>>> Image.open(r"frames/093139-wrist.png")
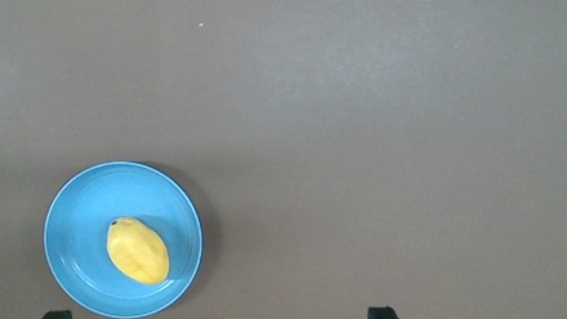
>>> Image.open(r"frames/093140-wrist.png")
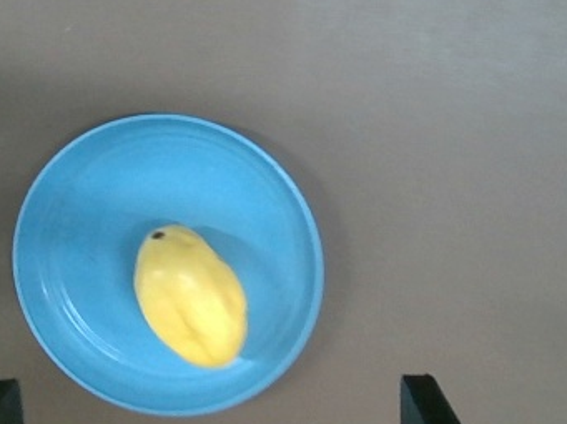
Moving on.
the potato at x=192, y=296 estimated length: 3.3 inches
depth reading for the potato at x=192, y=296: 14.6 inches
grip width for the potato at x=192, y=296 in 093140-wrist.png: 2.3 inches
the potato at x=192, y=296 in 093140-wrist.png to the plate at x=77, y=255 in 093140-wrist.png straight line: 3.9 inches
